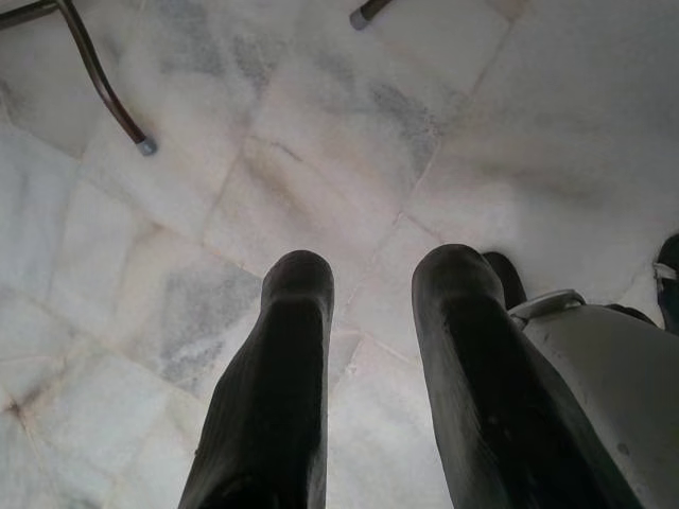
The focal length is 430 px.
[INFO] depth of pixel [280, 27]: 25.5 inches
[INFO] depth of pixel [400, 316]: 24.9 inches
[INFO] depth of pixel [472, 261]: 3.8 inches
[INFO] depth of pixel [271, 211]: 26.1 inches
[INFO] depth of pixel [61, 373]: 31.3 inches
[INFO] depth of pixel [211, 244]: 27.3 inches
